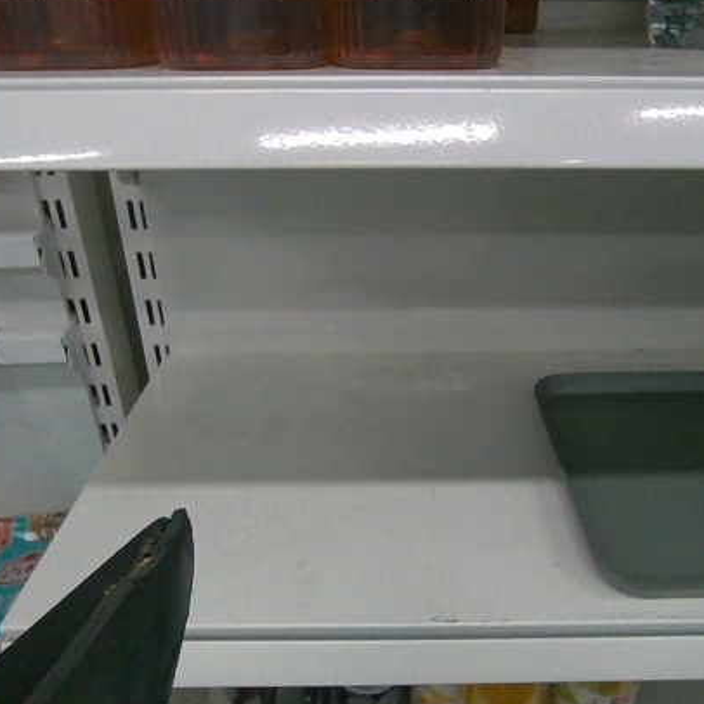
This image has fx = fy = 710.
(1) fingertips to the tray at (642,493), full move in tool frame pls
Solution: right: 159 millimetres, then down: 258 millimetres, then forward: 315 millimetres
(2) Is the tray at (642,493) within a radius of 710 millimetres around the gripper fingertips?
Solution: yes
